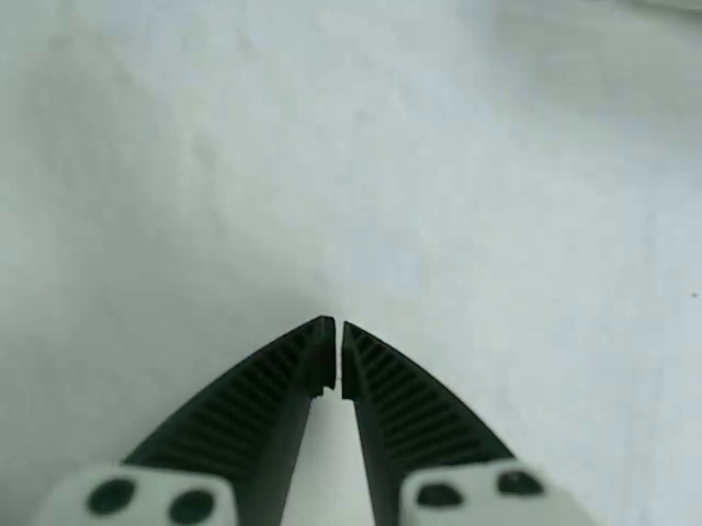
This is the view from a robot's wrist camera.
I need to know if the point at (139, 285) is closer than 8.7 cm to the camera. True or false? false
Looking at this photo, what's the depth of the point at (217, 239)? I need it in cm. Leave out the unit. 14.2
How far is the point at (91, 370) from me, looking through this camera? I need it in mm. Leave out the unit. 138
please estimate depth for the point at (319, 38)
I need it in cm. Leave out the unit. 14.9
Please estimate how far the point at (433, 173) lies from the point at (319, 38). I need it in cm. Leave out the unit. 5.3
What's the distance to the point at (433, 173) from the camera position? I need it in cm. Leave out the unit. 14.6
